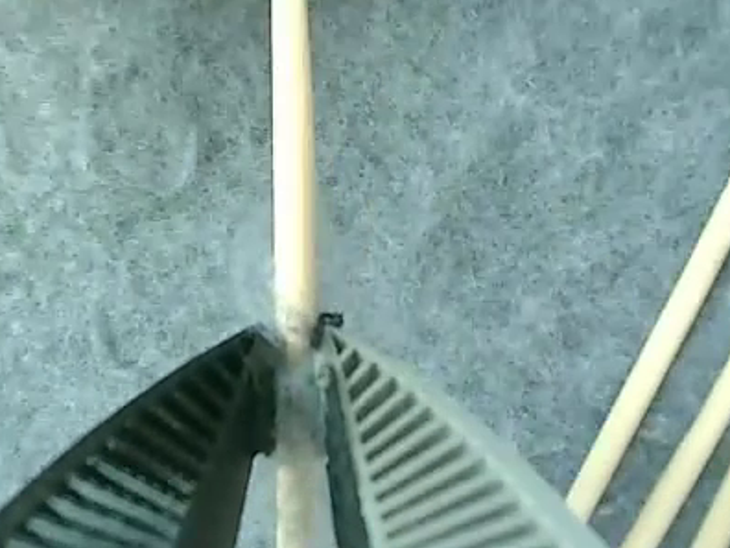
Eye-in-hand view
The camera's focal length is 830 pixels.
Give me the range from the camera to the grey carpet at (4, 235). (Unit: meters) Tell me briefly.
0.18 metres or so.
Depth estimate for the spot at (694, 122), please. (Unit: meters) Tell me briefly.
0.16 metres.
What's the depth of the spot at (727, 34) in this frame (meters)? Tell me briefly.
That's 0.16 metres.
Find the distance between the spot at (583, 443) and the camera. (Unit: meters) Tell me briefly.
I'd say 0.18 metres.
